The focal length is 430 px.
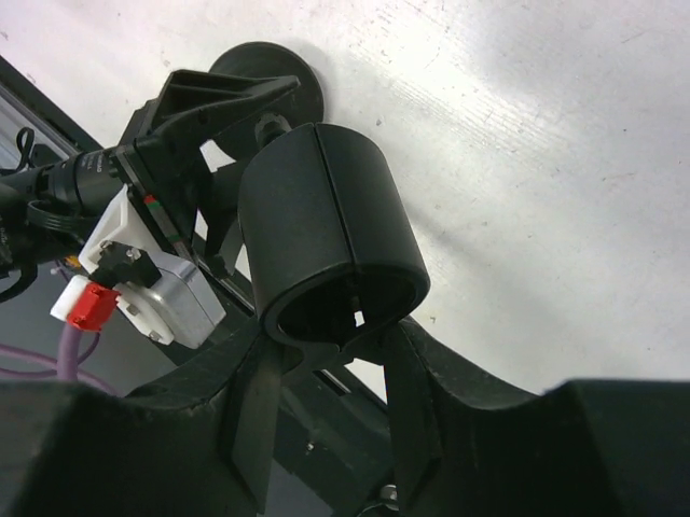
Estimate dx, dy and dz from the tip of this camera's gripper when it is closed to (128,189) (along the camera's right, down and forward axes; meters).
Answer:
(-0.107, -0.054, 0.067)

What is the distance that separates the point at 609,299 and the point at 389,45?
0.931 feet

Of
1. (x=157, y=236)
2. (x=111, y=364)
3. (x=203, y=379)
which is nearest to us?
(x=203, y=379)

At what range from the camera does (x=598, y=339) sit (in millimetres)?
352

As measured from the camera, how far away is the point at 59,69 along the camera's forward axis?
530 mm

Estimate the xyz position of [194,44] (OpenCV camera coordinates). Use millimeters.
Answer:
(-157, -225, 446)

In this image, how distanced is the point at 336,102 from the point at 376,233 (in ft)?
1.102

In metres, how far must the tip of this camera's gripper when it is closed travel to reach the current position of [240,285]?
0.361

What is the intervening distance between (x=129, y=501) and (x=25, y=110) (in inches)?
27.65

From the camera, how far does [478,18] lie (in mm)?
339

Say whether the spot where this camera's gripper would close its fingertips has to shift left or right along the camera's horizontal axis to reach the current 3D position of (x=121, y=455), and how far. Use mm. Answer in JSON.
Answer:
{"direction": "left", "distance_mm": 19}

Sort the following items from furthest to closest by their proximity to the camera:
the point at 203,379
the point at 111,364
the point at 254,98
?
the point at 111,364
the point at 254,98
the point at 203,379

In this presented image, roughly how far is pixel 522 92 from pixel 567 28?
0.172 ft

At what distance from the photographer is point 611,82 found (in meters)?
0.314

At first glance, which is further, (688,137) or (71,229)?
(688,137)

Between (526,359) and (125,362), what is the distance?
0.515 m

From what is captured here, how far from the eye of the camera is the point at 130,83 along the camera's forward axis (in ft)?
1.608

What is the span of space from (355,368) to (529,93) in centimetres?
30.5

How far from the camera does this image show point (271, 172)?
0.340ft

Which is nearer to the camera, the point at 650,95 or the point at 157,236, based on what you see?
the point at 157,236

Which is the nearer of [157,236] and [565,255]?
[157,236]

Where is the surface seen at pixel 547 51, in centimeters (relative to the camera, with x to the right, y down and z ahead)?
(15.8, -16.0, 32.6)

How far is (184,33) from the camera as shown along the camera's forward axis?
44.9cm

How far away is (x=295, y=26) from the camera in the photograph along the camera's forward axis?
0.399 m

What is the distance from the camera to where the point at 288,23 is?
15.81 inches

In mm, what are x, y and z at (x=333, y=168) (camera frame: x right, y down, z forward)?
(-2, -21, 100)

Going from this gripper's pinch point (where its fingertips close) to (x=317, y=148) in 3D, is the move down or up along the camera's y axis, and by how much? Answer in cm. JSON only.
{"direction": "up", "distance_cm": 4.5}
